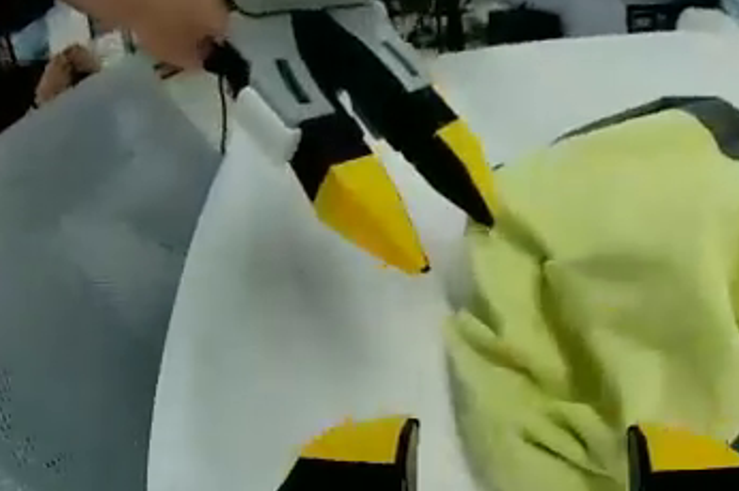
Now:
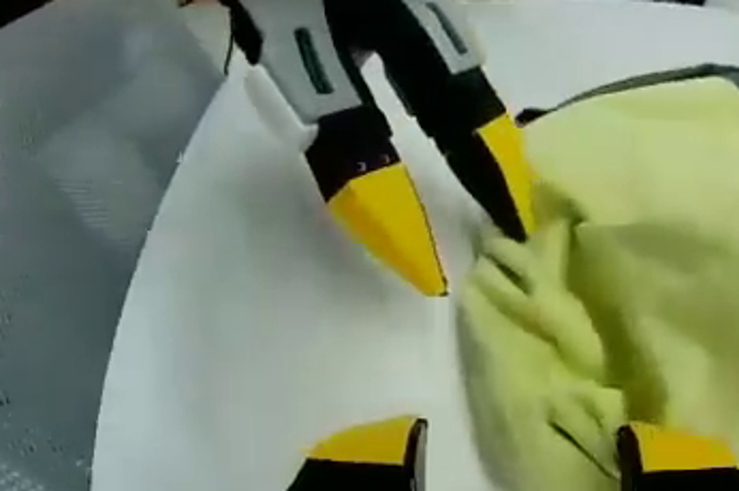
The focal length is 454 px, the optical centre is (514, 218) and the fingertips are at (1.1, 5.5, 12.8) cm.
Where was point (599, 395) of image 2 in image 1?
[569, 410]
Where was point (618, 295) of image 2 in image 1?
[579, 319]
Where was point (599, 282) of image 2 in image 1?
[563, 311]
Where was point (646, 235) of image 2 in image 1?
[603, 263]
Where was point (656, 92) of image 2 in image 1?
[615, 132]
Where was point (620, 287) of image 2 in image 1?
[580, 311]
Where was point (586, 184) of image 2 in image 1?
[550, 224]
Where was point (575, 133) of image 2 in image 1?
[541, 179]
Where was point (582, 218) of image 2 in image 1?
[547, 256]
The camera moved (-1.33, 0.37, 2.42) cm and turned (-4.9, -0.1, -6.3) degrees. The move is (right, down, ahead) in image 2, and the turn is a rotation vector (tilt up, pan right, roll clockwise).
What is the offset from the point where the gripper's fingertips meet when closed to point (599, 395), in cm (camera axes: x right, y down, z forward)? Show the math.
Match in image 1: (569, 410)
Lens distortion: small
With the camera's turn undone = (569, 410) rotated by (4.9, 0.1, 6.3) degrees = (549, 371)
Parallax in x = 549 - 599 = -50 px
Pixels from centre = 549 - 514 = 35 px
Depth = (focal length * move right - pixels from centre * move ahead) / parallax = (454 * (-1.33) - 35 * 2.42) / (-50) = (-603.82 - 84.7) / (-50) = -688.52 / (-50) = 13.8 cm
Right of the camera ~ 2.8 cm
Down from the camera ~ 5.7 cm
Offset = (right, down, depth) - fingertips = (2.8, 5.7, 13.8) - (1.1, 5.5, 12.8) = (1.7, 0.2, 1.0) cm
Between the fingers? maybe
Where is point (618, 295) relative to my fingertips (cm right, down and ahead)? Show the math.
Match in image 1: (579, 319)
Lens distortion: small
With the camera's turn undone = (579, 319) rotated by (4.9, 0.1, 6.3) degrees = (570, 285)
Parallax in x = 570 - 618 = -48 px
Pixels from centre = 570 - 514 = 56 px
Depth = (focal length * move right - pixels from centre * move ahead) / parallax = (454 * (-1.33) - 56 * 2.42) / (-48) = (-603.82 - 135.52) / (-48) = -739.34 / (-48) = 15.4 cm
Right of the camera = (x - centre x) * depth / focal length = (618 - 514) * 15.4 / 454 = 3.5 cm
Down from the camera = (y - centre y) * depth / focal length = (295 - 218) * 15.4 / 454 = 2.6 cm
Offset = (right, down, depth) - fingertips = (3.5, 2.6, 15.4) - (1.1, 5.5, 12.8) = (2.4, -2.9, 2.6) cm
Between the fingers? no
